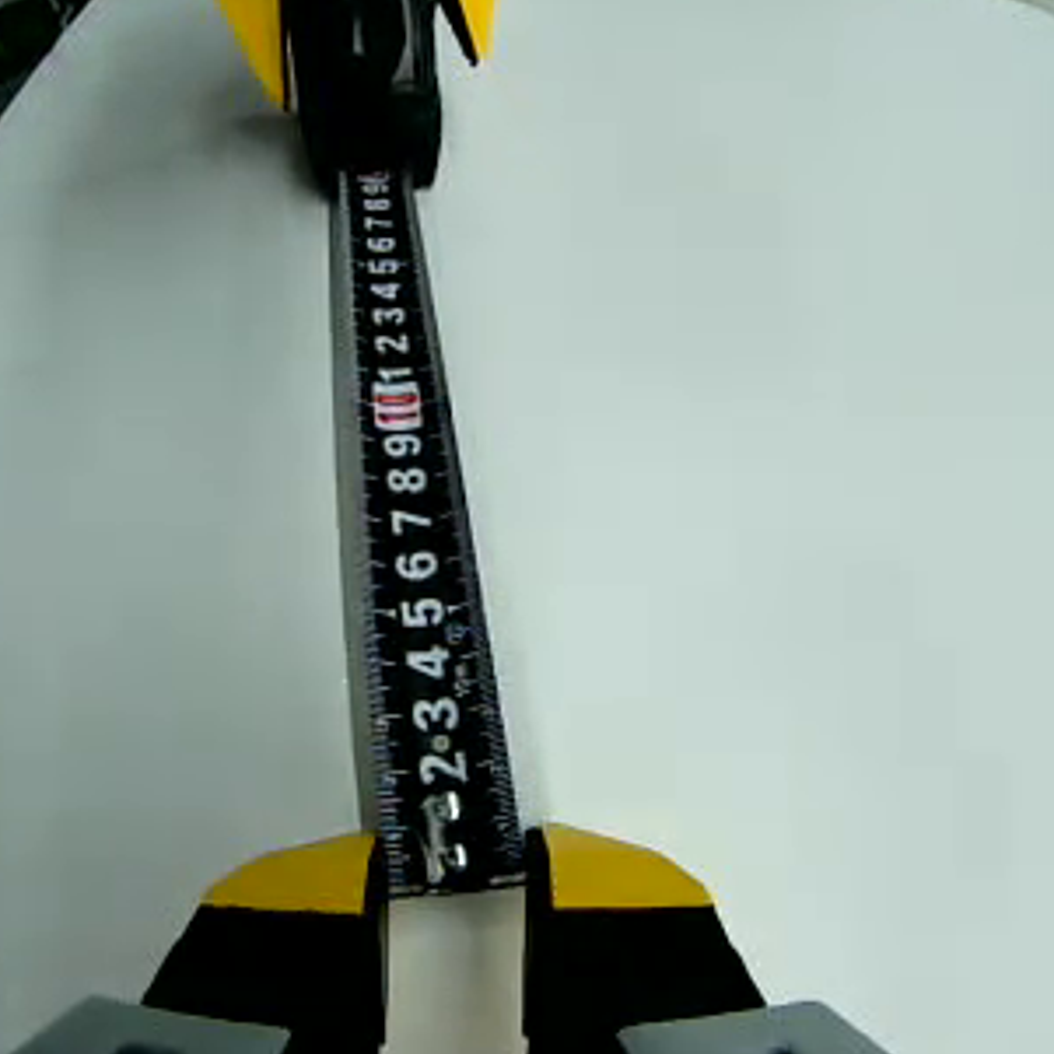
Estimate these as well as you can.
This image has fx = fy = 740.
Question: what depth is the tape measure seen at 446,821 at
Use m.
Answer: 0.110

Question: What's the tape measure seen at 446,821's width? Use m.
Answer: 0.024

